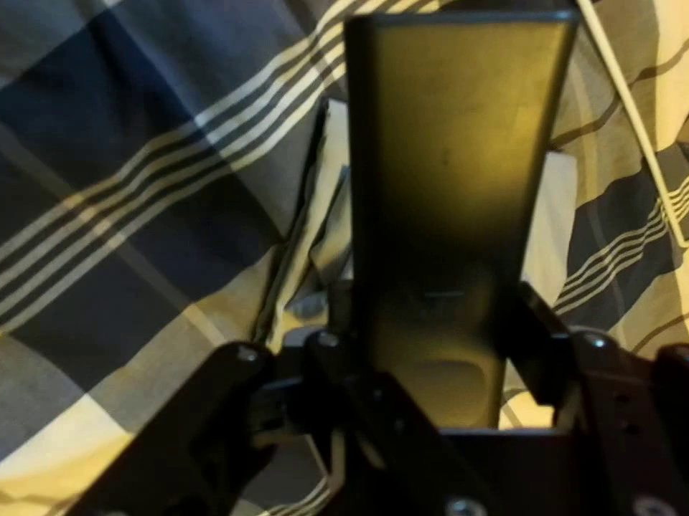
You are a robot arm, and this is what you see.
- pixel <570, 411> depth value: 4.4in
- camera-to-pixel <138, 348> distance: 12.1in
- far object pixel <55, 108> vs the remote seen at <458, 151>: pixel <55, 108>
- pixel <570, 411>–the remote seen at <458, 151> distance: 2.4in
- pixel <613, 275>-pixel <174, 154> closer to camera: pixel <174, 154>
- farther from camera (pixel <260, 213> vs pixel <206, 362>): pixel <260, 213>
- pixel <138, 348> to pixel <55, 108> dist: 5.6in
